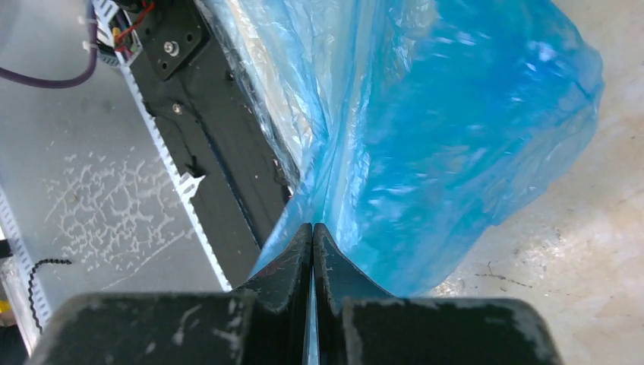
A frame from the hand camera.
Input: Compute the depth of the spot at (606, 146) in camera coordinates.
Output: It's 178 mm away.
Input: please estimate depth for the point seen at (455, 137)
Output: Approximately 197 mm.
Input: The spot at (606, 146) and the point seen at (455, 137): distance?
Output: About 79 mm apart.
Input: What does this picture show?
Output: It shows a robot gripper's dark fingers in front of a crumpled blue plastic bag, with a grey panel and some cables off to the left.
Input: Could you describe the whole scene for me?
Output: A crumpled, see-through blue plastic bag fills much of the view, with clearer plastic beside it, above a pale, stained surface. To the left are a scuffed grey panel, a dark strip with cables and a purple cable. The dark fingers of a gripper reach in from the bottom edge.
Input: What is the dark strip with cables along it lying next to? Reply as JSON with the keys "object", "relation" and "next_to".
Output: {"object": "dark strip with cables", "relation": "next to", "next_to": "scuffed grey panel"}
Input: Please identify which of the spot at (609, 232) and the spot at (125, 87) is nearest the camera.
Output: It's the spot at (609, 232).
